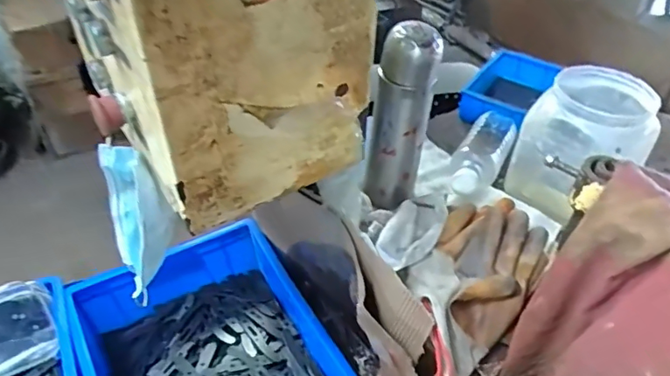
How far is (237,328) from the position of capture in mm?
806

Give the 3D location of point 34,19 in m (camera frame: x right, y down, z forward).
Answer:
(-0.937, -0.525, 1.658)

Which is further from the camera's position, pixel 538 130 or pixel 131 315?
pixel 131 315

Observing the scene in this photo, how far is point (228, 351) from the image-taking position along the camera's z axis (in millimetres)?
768

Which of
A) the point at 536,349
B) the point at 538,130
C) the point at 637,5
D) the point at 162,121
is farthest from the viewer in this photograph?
the point at 637,5

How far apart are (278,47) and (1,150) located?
2000mm

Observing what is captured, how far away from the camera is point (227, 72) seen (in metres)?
0.400

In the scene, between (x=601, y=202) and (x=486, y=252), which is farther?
(x=486, y=252)

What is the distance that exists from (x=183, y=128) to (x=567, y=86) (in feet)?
1.648

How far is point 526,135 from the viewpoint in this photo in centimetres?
70.4

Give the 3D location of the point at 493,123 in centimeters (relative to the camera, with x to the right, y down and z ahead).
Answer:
(25.0, -10.1, 83.6)

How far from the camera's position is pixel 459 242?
1.968 ft

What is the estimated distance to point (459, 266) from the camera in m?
0.585

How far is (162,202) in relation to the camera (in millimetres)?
527

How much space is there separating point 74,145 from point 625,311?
2067 mm

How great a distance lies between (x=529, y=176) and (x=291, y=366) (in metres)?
0.431

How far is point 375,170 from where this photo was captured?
2.161 ft

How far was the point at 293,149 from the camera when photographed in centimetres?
49.0

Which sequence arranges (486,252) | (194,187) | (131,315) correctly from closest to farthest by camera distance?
1. (194,187)
2. (486,252)
3. (131,315)

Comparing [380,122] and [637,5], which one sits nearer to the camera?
[380,122]

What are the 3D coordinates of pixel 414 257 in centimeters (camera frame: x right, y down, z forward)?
(8.9, 7.8, 59.7)

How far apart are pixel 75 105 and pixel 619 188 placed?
1952 millimetres

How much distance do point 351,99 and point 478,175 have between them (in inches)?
10.13
